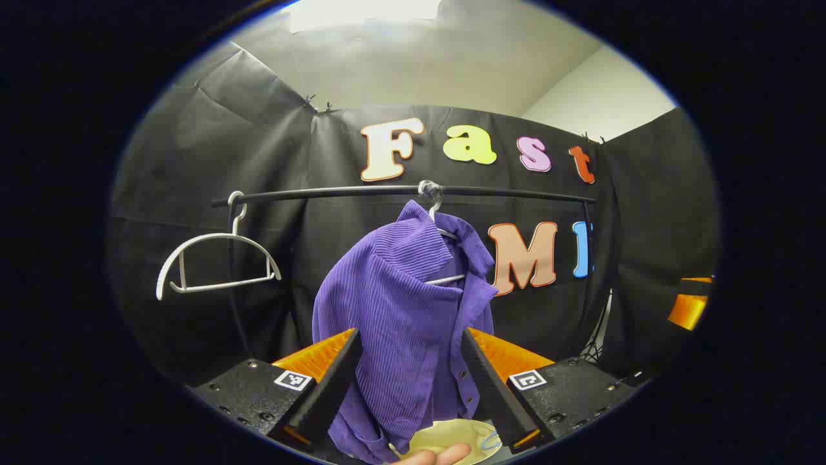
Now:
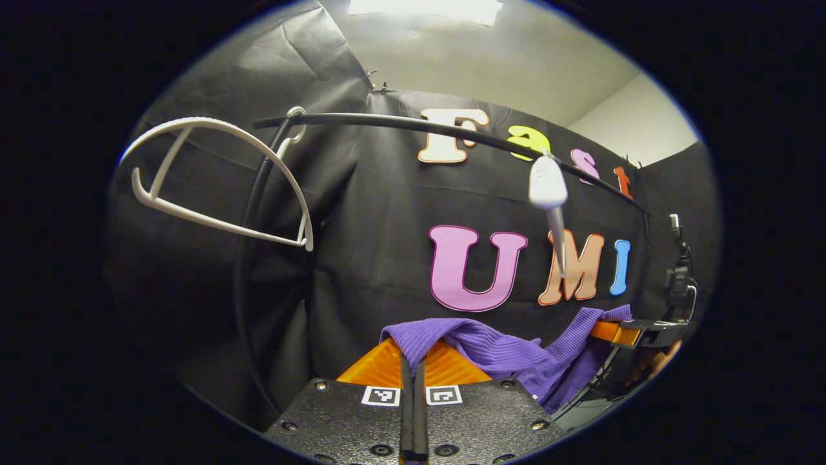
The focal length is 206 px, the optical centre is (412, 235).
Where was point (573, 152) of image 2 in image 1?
[519, 141]
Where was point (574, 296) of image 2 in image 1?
[530, 283]
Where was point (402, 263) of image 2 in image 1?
hidden
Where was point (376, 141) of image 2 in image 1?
[323, 167]
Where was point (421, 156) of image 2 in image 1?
[363, 176]
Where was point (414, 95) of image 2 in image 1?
[355, 112]
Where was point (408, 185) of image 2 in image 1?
[356, 204]
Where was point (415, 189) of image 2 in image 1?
[362, 208]
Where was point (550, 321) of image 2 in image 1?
[507, 310]
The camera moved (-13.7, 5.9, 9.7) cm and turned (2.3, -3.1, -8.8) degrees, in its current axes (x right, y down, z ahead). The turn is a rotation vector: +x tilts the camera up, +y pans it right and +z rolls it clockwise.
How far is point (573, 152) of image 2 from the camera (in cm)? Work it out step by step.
In image 1: (519, 141)
Lens distortion: too large to triangulate
Depth: about 68.1 cm
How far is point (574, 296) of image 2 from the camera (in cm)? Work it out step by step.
In image 1: (530, 283)
Lens distortion: too large to triangulate
Depth: about 53.0 cm
